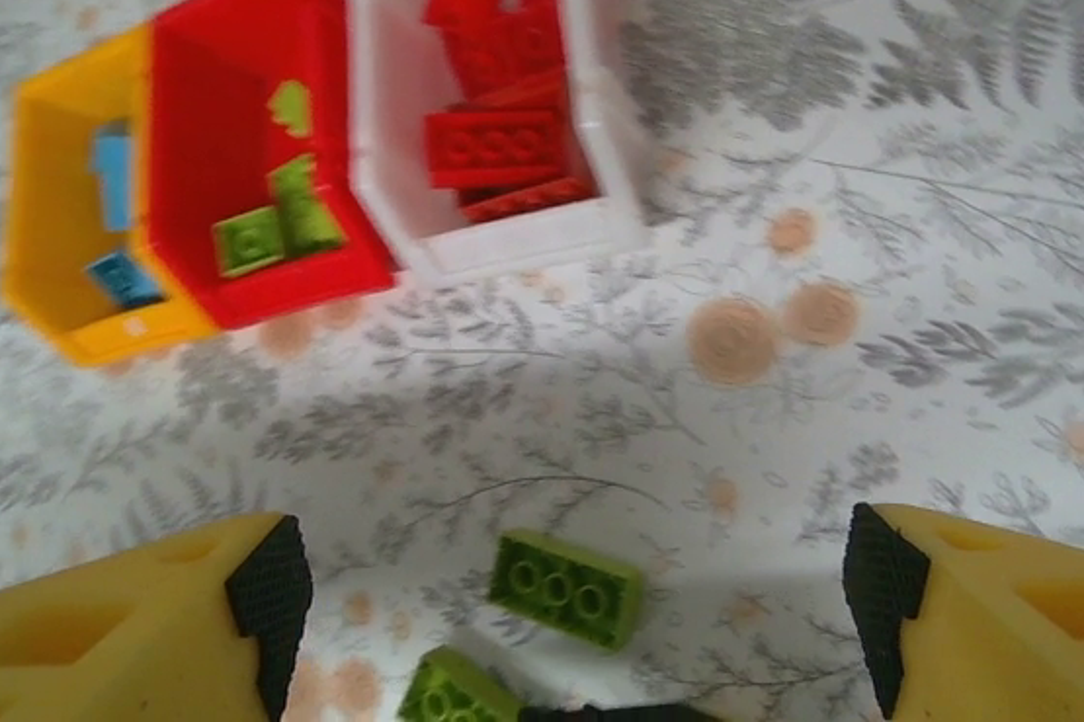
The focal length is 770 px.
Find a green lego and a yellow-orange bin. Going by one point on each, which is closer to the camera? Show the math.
Green lego: at (553, 584), depth ≈ 33.2 cm
Yellow-orange bin: at (55, 229), depth ≈ 46.7 cm
Depths: 33.2 < 46.7
Answer: green lego
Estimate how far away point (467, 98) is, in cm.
40.1
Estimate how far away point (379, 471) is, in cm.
40.2
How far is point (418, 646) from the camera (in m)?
0.37
